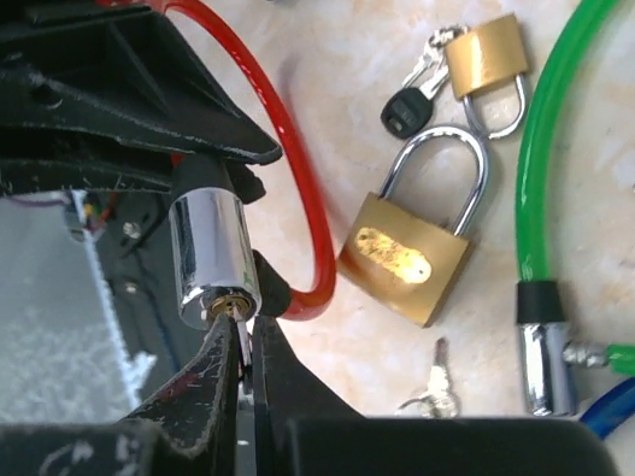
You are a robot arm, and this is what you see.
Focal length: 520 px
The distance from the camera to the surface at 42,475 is 0.030 meters.
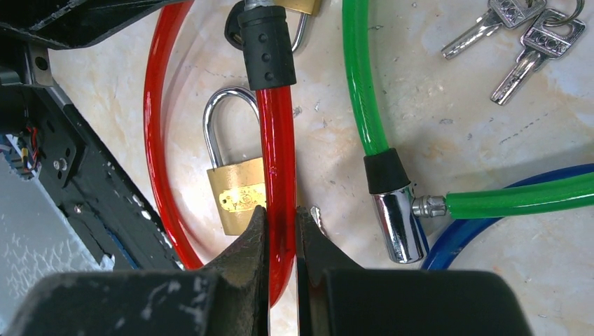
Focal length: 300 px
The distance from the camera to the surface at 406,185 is 0.149 meters.
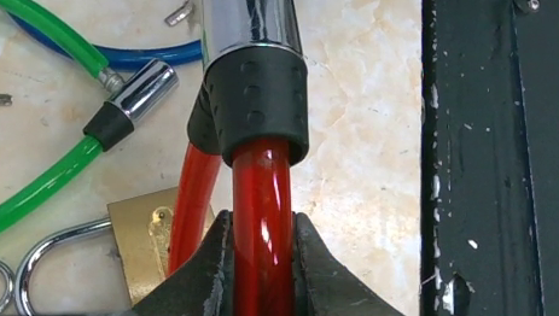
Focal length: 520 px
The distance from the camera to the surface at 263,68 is 0.114 meters.
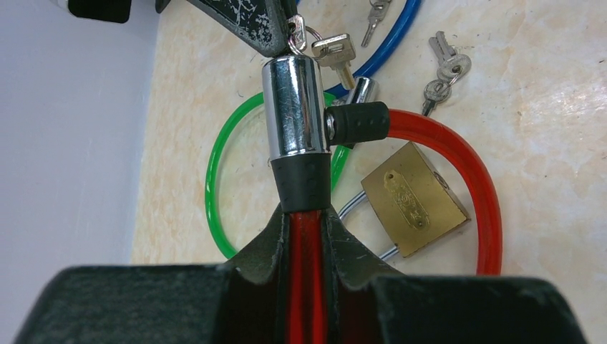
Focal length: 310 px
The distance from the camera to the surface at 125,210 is 0.618 meters.
